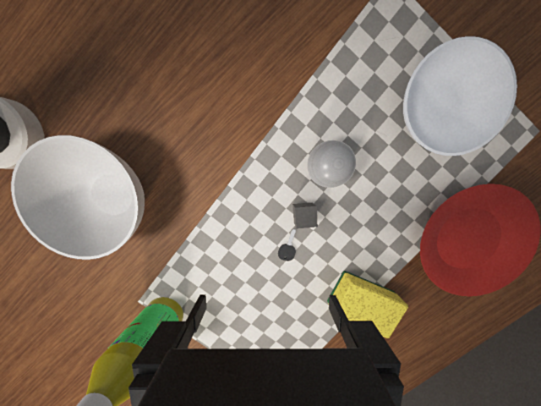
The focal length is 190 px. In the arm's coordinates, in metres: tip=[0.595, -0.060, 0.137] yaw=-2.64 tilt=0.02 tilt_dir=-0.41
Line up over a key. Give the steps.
Key: pixel (287, 249)
Where the gripper would land: (269, 233)
Error right in the image ≈ 0.026 m
Error up in the image ≈ -0.022 m
Image right, in the arm's axes = (cos(yaw), sin(yaw)) = (cos(-2.64), sin(-2.64)) = (-0.877, -0.481)
Image up, in the arm's axes = (-sin(yaw), cos(yaw)) = (0.481, -0.877)
Move = error right * image right + error up * image up = 0.026 * (-0.877, -0.481) + (-0.022) * (0.481, -0.877) = (-0.033, 0.007) m
New position = tip + move = (0.595, -0.060) + (-0.033, 0.007) = (0.562, -0.053) m
Distance to move = sqrt((-0.033)^2 + 0.007^2) = 0.034 m
Already lined up (within 0.02 m)? 0.034 >= 0.02, so no
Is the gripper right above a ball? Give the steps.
Ball: pixel (331, 163)
Where the gripper would land: (269, 233)
Error right in the image ≈ 0.067 m
Error up in the image ≈ 0.099 m
Image right, in the arm's axes = (cos(yaw), sin(yaw)) = (cos(-2.64), sin(-2.64)) = (-0.877, -0.481)
Image up, in the arm's axes = (-sin(yaw), cos(yaw)) = (0.481, -0.877)
Move = error right * image right + error up * image up = 0.067 * (-0.877, -0.481) + 0.099 * (0.481, -0.877) = (-0.011, -0.119) m
New position = tip + move = (0.595, -0.060) + (-0.011, -0.119) = (0.584, -0.179) m
Distance to move = sqrt((-0.011)^2 + (-0.119)^2) = 0.120 m
Lined up (within 0.02 m)? 0.120 >= 0.02, so no
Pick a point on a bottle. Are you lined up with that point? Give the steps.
Bottle: pixel (122, 353)
Where the gripper would land: (269, 233)
Error right in the image ≈ -0.158 m
Error up in the image ≈ -0.105 m
Image right, in the arm's axes = (cos(yaw), sin(yaw)) = (cos(-2.64), sin(-2.64)) = (-0.877, -0.481)
Image up, in the arm's axes = (-sin(yaw), cos(yaw)) = (0.481, -0.877)
Move = error right * image right + error up * image up = -0.158 * (-0.877, -0.481) + (-0.105) * (0.481, -0.877) = (0.088, 0.168) m
New position = tip + move = (0.595, -0.060) + (0.088, 0.168) = (0.683, 0.108) m
Distance to move = sqrt(0.088^2 + 0.168^2) = 0.190 m
Lined up (within 0.02 m)? 0.190 >= 0.02, so no
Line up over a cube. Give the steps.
Cube: pixel (305, 215)
Where the gripper would land: (269, 233)
Error right in the image ≈ 0.045 m
Error up in the image ≈ 0.035 m
Image right, in the arm's axes = (cos(yaw), sin(yaw)) = (cos(-2.64), sin(-2.64)) = (-0.877, -0.481)
Image up, in the arm's axes = (-sin(yaw), cos(yaw)) = (0.481, -0.877)
Move = error right * image right + error up * image up = 0.045 * (-0.877, -0.481) + 0.035 * (0.481, -0.877) = (-0.023, -0.052) m
New position = tip + move = (0.595, -0.060) + (-0.023, -0.052) = (0.572, -0.112) m
Distance to move = sqrt((-0.023)^2 + (-0.052)^2) = 0.057 m
Already lined up (within 0.02 m)? 0.057 >= 0.02, so no
